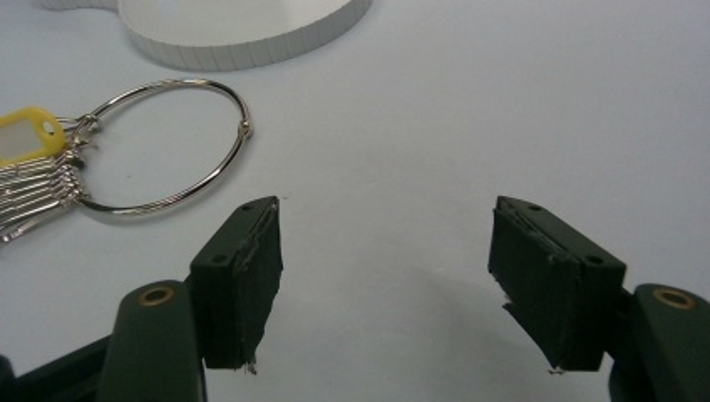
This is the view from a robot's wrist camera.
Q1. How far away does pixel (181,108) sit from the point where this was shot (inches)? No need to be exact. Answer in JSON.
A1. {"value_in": 7}

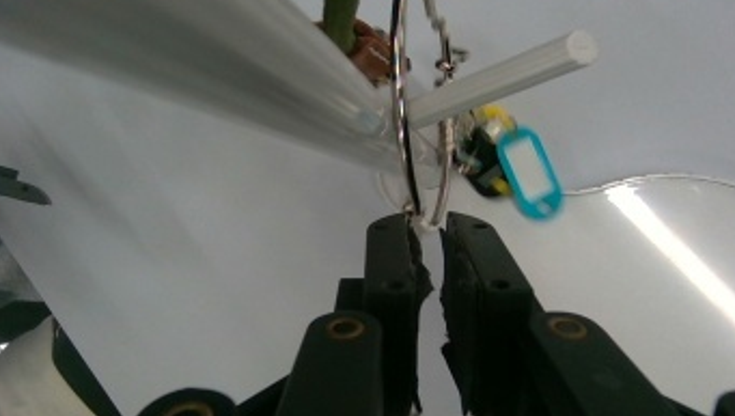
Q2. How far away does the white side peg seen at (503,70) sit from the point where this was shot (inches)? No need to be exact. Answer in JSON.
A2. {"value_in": 4}

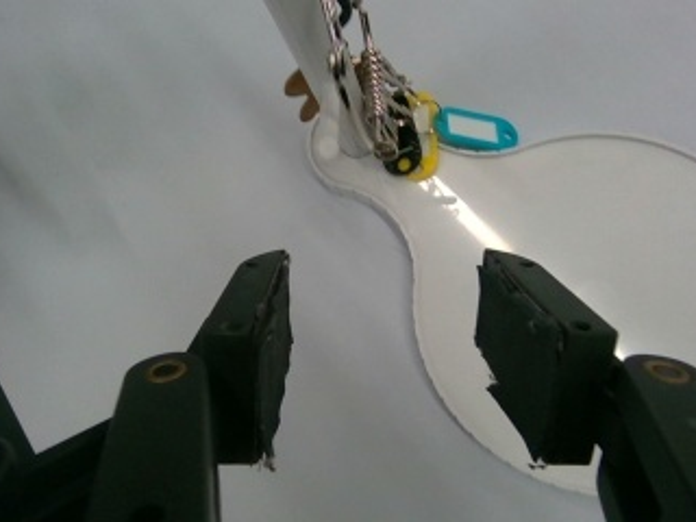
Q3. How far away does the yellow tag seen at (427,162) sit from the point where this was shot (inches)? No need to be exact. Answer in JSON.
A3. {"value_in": 10}

